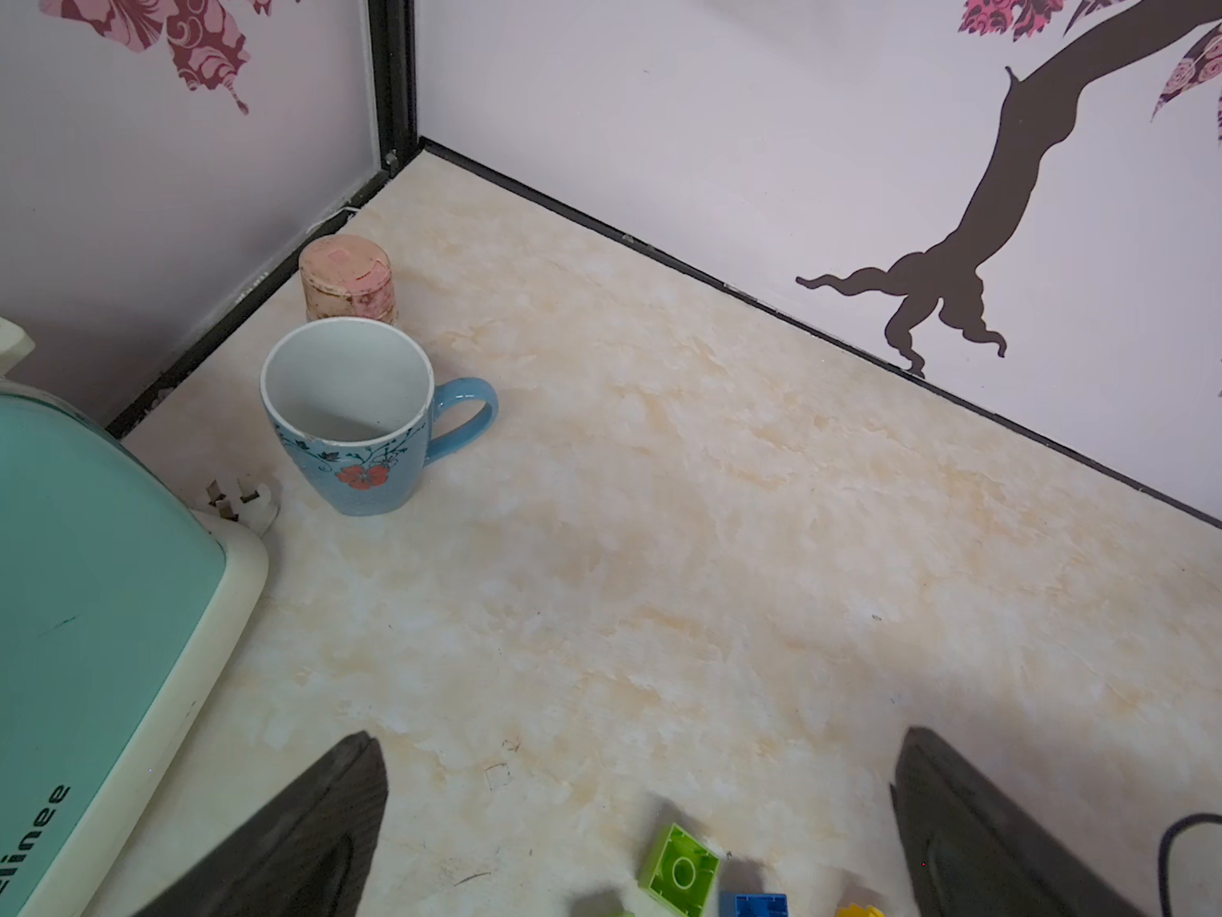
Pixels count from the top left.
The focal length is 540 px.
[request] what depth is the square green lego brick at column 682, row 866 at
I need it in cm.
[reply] It's 29.2cm away.
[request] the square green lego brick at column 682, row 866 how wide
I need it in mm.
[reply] That'd be about 37mm.
